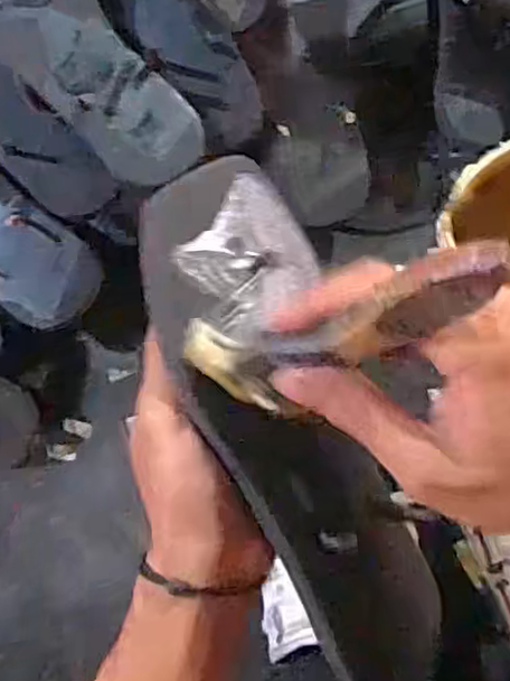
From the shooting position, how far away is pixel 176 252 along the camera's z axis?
31.5 cm

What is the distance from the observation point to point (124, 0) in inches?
18.03

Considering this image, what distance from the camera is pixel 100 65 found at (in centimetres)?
44.4

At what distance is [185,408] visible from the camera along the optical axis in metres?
0.317

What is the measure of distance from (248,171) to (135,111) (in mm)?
140

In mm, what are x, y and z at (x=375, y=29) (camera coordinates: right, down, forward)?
(86, -222, 495)

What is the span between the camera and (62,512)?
0.595 m

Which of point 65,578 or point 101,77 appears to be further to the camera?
point 65,578

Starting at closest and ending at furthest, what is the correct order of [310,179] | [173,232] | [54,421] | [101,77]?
[173,232]
[101,77]
[310,179]
[54,421]

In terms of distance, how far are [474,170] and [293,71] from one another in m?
0.143

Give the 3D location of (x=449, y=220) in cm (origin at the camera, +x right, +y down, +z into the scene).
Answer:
(12.3, -7.7, 45.5)

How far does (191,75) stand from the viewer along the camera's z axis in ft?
1.521

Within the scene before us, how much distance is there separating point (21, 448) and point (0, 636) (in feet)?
0.454

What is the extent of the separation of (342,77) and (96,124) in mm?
177

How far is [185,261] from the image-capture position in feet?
1.037

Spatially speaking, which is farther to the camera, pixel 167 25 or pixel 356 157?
pixel 356 157

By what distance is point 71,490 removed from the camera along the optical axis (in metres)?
0.593

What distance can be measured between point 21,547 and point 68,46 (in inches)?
14.81

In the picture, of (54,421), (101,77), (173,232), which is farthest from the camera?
(54,421)

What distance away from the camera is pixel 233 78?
0.473 m

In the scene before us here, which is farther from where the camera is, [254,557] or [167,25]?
[167,25]

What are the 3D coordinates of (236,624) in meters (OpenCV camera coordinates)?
(-0.008, 0.119, 0.337)

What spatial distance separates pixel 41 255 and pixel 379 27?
11.54 inches
